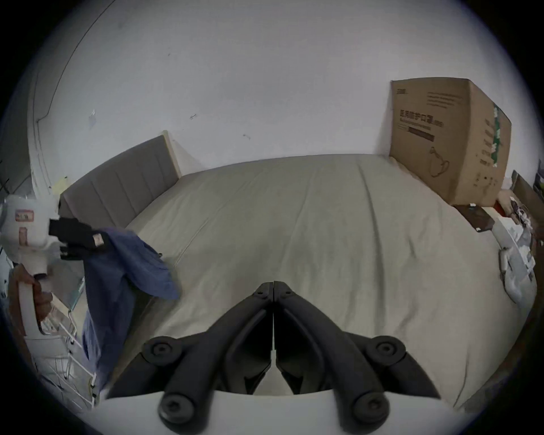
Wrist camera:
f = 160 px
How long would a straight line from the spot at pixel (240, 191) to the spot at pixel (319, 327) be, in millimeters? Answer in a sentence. My estimate is 620 mm.
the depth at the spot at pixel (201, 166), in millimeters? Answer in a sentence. Its depth is about 1054 mm.
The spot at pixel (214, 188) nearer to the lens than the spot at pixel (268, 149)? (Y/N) Y
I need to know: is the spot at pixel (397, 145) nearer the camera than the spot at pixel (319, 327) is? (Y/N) N
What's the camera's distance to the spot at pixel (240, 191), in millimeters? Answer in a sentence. The depth is 640 mm.
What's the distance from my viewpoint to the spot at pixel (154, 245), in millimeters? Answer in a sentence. The camera is 443 mm from the spot at pixel (154, 245).
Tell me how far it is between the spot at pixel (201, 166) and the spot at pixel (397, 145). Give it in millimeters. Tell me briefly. Around 1303 mm, point to point.
